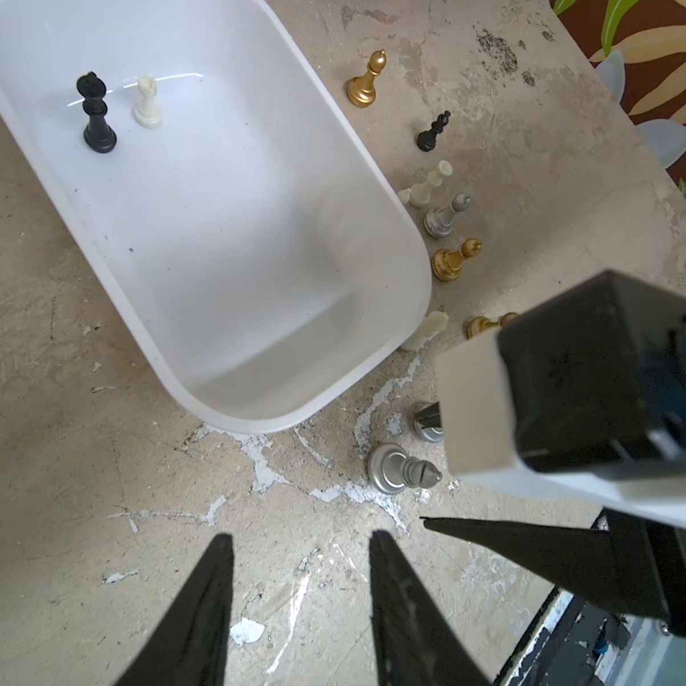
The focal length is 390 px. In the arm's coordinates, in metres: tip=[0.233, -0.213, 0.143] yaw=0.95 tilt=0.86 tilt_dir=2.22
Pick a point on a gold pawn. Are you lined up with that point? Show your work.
Gold pawn: pixel (362, 87)
Spot straight below the gripper: (230, 513)
Error right in the image ~ 0.087 m
Error up in the image ~ 0.308 m
Image right, in the arm's axes = (cos(yaw), sin(yaw)) = (cos(0.95), sin(0.95)) = (0.582, 0.813)
Image up, in the arm's axes = (-sin(yaw), cos(yaw)) = (-0.813, 0.582)
Move = error right * image right + error up * image up = 0.087 * (0.582, 0.813) + 0.308 * (-0.813, 0.582) = (-0.200, 0.250) m
New position = tip + move = (0.233, -0.213) + (-0.200, 0.250) = (0.033, 0.037) m
Distance to move = sqrt((-0.200)**2 + 0.250**2) = 0.320 m
Lined up (within 0.02 m)? 0.320 >= 0.02, so no
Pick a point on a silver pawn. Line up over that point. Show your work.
Silver pawn: pixel (438, 220)
Spot straight below the gripper: (230, 513)
Error right in the image ~ 0.151 m
Error up in the image ~ 0.203 m
Image right, in the arm's axes = (cos(yaw), sin(yaw)) = (cos(0.95), sin(0.95)) = (0.582, 0.813)
Image up, in the arm's axes = (-sin(yaw), cos(yaw)) = (-0.813, 0.582)
Move = error right * image right + error up * image up = 0.151 * (0.582, 0.813) + 0.203 * (-0.813, 0.582) = (-0.077, 0.241) m
New position = tip + move = (0.233, -0.213) + (-0.077, 0.241) = (0.156, 0.028) m
Distance to move = sqrt((-0.077)**2 + 0.241**2) = 0.253 m
Lined up to begin with (within 0.02 m)? 0.253 >= 0.02, so no
